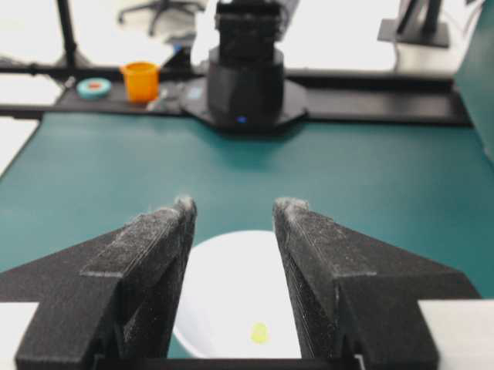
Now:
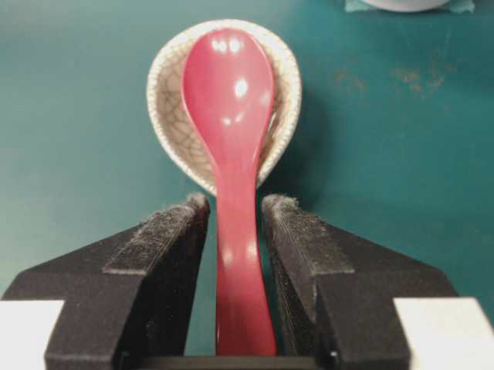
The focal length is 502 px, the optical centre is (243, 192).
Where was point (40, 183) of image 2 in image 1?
out of view
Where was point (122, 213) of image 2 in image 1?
out of view
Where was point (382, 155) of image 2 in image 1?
out of view
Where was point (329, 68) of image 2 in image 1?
out of view
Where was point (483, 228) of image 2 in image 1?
out of view
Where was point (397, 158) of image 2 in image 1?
out of view
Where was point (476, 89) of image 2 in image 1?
out of view
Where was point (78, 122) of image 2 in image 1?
out of view
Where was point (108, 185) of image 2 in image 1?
out of view
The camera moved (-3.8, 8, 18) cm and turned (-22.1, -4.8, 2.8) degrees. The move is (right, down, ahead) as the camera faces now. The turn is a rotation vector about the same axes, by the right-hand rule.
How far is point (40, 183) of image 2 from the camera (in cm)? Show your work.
Same point in image 1: out of view, so can't triangulate
Depth by eye ≈ 21.0 cm
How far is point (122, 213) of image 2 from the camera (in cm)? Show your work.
Same point in image 1: out of view, so can't triangulate
Depth by eye ≈ 20.0 cm
